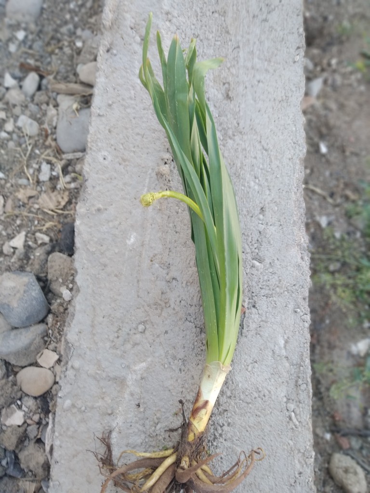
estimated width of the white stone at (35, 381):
0.037 metres
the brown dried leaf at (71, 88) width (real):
0.013 metres
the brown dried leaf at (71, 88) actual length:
0.048 metres
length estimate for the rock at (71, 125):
0.061 metres
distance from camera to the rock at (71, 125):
0.709 metres
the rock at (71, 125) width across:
0.035 metres
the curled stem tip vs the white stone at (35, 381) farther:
the white stone
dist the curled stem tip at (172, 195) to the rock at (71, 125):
0.247 metres
